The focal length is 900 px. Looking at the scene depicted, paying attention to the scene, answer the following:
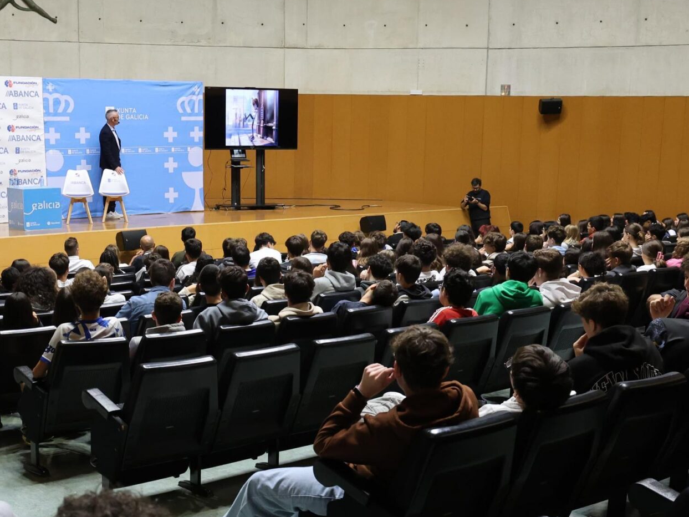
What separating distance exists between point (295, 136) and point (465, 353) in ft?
31.1

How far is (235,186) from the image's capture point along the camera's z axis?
1386 centimetres

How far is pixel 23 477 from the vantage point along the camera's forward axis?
14.7 ft

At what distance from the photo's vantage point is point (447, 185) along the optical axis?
16214mm

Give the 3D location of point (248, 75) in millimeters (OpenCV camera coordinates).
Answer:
(-1674, -3119, 15715)

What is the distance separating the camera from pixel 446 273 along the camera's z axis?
5.15m

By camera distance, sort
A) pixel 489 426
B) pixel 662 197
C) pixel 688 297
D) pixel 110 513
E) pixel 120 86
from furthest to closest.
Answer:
pixel 662 197 > pixel 120 86 > pixel 688 297 > pixel 489 426 > pixel 110 513

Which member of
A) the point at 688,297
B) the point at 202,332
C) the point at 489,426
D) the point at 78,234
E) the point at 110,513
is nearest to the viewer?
the point at 110,513

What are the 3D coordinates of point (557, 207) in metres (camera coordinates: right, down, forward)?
(3.60, -0.83, 15.86)

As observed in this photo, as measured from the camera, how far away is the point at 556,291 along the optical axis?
19.9 feet

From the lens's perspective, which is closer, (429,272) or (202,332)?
(202,332)

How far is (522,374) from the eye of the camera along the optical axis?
3141 millimetres

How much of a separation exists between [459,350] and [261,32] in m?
11.8

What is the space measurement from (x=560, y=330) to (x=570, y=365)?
204cm

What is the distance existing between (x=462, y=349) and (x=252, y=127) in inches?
372

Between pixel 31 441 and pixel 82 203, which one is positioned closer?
pixel 31 441

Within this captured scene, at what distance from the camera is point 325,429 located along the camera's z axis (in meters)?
3.16

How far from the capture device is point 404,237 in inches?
358

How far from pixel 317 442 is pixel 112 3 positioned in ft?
42.3

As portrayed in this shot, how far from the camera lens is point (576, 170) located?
1566cm

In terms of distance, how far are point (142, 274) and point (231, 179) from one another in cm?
741

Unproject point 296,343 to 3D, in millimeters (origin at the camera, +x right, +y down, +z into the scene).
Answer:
(-244, 431, 4511)

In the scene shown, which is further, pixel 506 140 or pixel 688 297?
pixel 506 140
